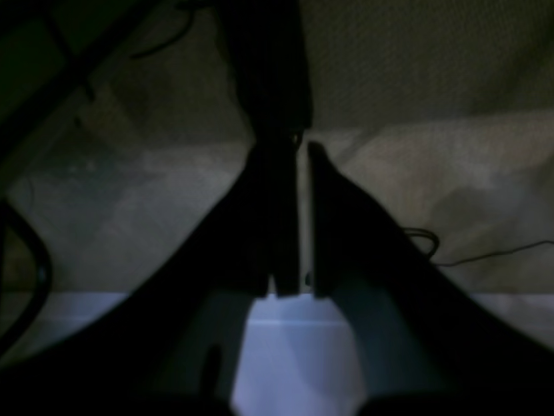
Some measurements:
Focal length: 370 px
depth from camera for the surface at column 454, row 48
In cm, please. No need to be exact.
I'd say 55 centimeters.
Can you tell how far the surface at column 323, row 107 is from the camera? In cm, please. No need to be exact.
67 centimeters or so.
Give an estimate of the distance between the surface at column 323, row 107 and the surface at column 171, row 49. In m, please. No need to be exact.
About 0.28 meters, straight-line.
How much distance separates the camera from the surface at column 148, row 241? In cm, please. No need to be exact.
The depth is 107 centimeters.
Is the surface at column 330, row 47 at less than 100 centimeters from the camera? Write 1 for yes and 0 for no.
1
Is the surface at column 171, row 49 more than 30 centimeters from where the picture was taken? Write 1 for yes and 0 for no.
1
